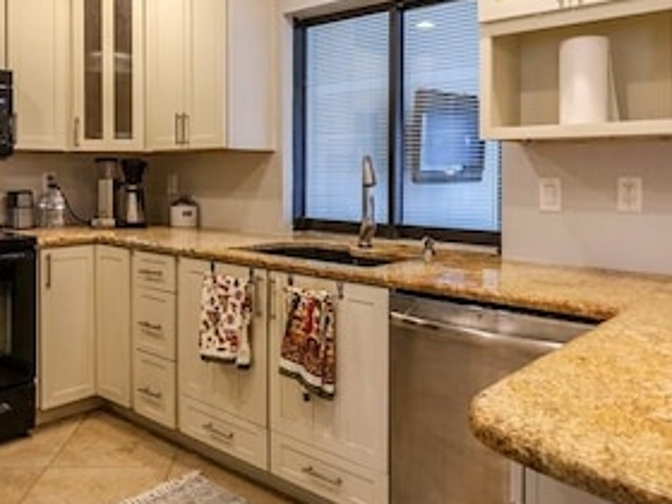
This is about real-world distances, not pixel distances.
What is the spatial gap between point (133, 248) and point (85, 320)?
0.48 metres

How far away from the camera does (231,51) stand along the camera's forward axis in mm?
3017

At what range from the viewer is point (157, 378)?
2915mm

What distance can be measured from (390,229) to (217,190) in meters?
1.14

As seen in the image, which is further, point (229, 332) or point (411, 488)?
point (229, 332)

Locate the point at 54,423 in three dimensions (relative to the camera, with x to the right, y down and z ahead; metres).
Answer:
(-1.38, 0.81, 3.15)

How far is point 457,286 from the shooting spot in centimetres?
190

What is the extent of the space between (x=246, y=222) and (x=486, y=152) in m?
1.42

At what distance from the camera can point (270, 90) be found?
10.6ft

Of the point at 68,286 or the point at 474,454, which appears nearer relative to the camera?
the point at 474,454

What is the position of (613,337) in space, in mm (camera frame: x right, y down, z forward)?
(536, 157, 1301)

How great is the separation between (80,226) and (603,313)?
2.97 meters

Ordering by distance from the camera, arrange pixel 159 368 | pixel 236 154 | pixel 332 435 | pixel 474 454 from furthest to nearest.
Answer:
pixel 236 154
pixel 159 368
pixel 332 435
pixel 474 454

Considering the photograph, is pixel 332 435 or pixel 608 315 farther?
pixel 332 435

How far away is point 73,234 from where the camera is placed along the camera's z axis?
318 centimetres

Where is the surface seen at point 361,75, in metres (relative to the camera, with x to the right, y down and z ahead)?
(0.12, -0.88, 3.06)

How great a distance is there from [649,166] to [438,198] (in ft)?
3.06

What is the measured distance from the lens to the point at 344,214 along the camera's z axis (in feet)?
10.5

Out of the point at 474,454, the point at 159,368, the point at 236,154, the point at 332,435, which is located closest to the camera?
the point at 474,454

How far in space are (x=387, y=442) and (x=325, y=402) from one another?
0.27 metres

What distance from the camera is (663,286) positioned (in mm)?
1918

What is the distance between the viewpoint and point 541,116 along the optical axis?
2.31 m

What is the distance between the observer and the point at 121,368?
309 centimetres
